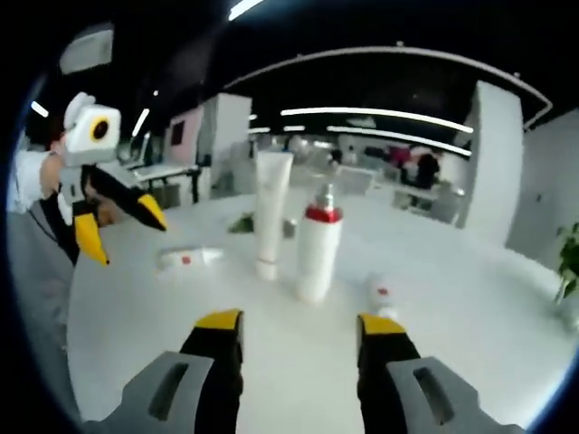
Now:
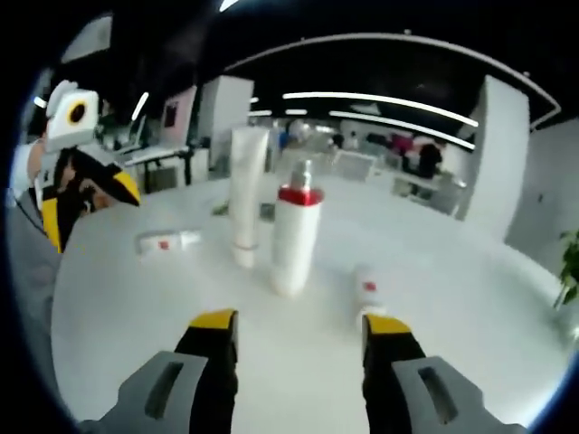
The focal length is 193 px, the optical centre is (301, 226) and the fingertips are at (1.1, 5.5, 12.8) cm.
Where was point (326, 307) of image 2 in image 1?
[346, 312]
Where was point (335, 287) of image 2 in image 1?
[350, 294]
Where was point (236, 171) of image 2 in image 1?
[262, 192]
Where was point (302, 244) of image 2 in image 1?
[325, 258]
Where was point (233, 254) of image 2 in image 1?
[256, 268]
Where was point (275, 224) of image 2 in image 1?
[298, 240]
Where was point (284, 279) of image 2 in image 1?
[309, 290]
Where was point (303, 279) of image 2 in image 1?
[326, 290]
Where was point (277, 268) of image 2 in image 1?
[302, 281]
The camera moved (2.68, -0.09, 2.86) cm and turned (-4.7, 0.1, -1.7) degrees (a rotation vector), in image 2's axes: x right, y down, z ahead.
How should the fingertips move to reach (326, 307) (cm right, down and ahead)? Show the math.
Match in image 1: (346, 312)
Lens distortion: too large to triangulate
Estimated depth ≈ 21.3 cm
Right of the camera ≈ 3.0 cm
Down from the camera ≈ 9.6 cm
Offset = (right, down, depth) − fingertips = (3.0, 9.6, 21.3) − (1.1, 5.5, 12.8) = (1.9, 4.1, 8.5) cm
Would closing now pinch that exact spot? no
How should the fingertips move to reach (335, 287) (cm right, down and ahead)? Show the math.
Match in image 1: (350, 294)
Lens distortion: too large to triangulate
Estimated depth ≈ 24.7 cm
Right of the camera ≈ 4.6 cm
Down from the camera ≈ 8.2 cm
Offset = (right, down, depth) − fingertips = (4.6, 8.2, 24.7) − (1.1, 5.5, 12.8) = (3.5, 2.7, 11.9) cm
Would closing now pinch that exact spot? no
